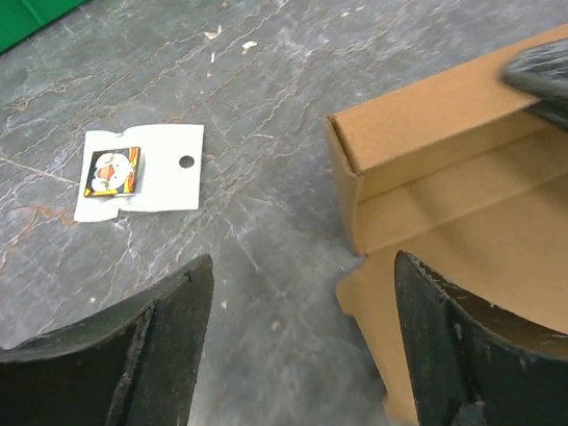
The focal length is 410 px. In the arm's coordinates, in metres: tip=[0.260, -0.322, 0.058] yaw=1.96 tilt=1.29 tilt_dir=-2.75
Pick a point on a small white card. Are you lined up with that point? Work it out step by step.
Small white card: pixel (168, 185)
Where the gripper would land if lowered straight down: (304, 296)
Gap right in the picture: about -0.069 m
Gap up in the picture: about 0.054 m
Picture right, in the arm's axes = (cos(yaw), sin(yaw)) = (cos(1.96), sin(1.96)) = (-0.379, 0.925)
Picture up, in the arm's axes = (-sin(yaw), cos(yaw)) = (-0.925, -0.379)
Move = gap right * picture right + gap up * picture up = -0.069 * (-0.379, 0.925) + 0.054 * (-0.925, -0.379) = (-0.024, -0.084) m
Goal = tip + move = (0.260, -0.322) + (-0.024, -0.084) = (0.236, -0.406) m
Distance to move = sqrt((-0.024)^2 + (-0.084)^2) = 0.087 m
Lined up (within 0.02 m)? 0.087 >= 0.02, so no
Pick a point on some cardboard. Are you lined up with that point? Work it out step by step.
Cardboard: pixel (452, 176)
Where the gripper would land if lowered straight down: (304, 296)
Gap right in the picture: about 0.076 m
Gap up in the picture: about 0.059 m
Picture right, in the arm's axes = (cos(yaw), sin(yaw)) = (cos(1.96), sin(1.96)) = (-0.379, 0.925)
Picture up, in the arm's axes = (-sin(yaw), cos(yaw)) = (-0.925, -0.379)
Move = gap right * picture right + gap up * picture up = 0.076 * (-0.379, 0.925) + 0.059 * (-0.925, -0.379) = (-0.083, 0.048) m
Goal = tip + move = (0.260, -0.322) + (-0.083, 0.048) = (0.177, -0.274) m
Distance to move = sqrt((-0.083)^2 + 0.048^2) = 0.096 m
Lined up (within 0.02 m)? 0.096 >= 0.02, so no
